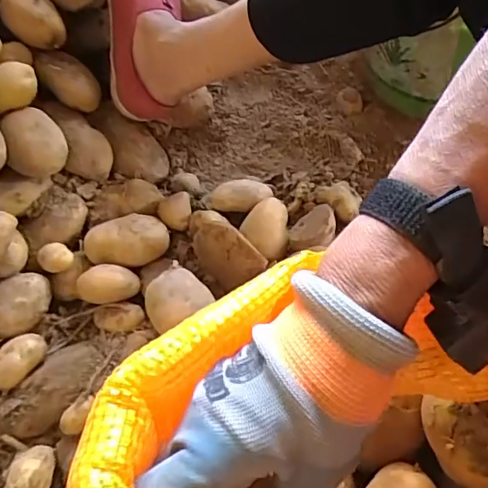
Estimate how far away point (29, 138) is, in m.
0.516
